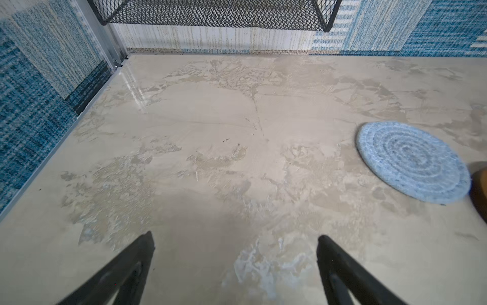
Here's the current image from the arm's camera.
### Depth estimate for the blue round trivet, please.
Around 191 mm.

